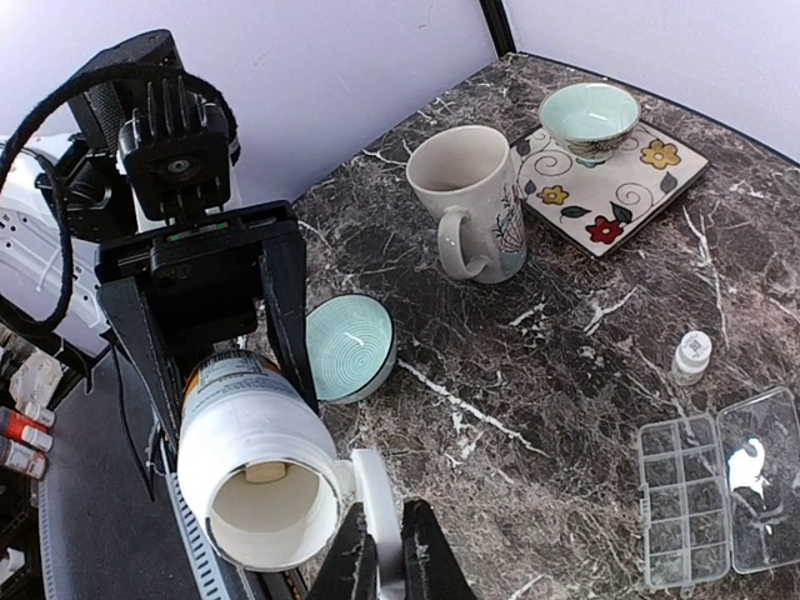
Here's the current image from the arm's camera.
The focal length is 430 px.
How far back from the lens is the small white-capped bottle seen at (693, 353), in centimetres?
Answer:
26.1 centimetres.
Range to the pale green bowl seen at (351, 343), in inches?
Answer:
16.9 inches.
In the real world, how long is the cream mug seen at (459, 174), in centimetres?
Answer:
15.6 centimetres.
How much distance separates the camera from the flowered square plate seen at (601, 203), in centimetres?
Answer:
41.6 centimetres.
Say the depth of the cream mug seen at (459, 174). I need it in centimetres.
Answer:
38.9 centimetres.
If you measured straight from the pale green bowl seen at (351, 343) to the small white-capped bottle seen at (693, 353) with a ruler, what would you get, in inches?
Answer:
12.3 inches.
